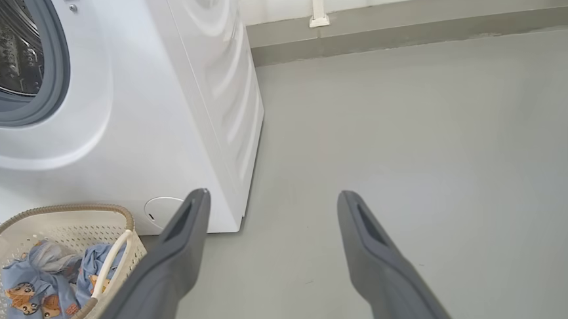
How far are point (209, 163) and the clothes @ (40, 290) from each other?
33.8 cm
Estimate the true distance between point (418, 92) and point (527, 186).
35.2 cm
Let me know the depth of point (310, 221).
59.6 cm
